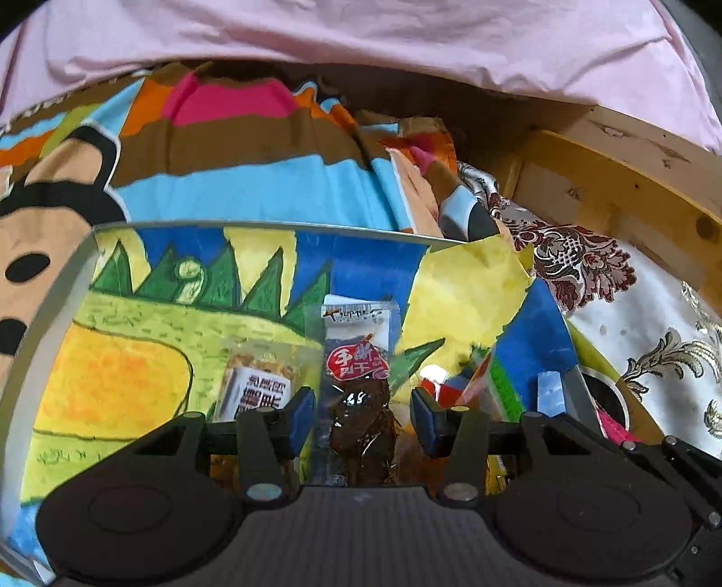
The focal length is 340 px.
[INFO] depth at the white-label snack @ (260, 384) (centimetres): 15.1
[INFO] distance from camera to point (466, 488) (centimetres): 6.0
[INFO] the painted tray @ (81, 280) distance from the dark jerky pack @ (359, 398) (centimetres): 23.0
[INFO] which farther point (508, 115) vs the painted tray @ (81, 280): point (508, 115)
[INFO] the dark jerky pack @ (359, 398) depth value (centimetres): 14.8
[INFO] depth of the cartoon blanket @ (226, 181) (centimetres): 24.7
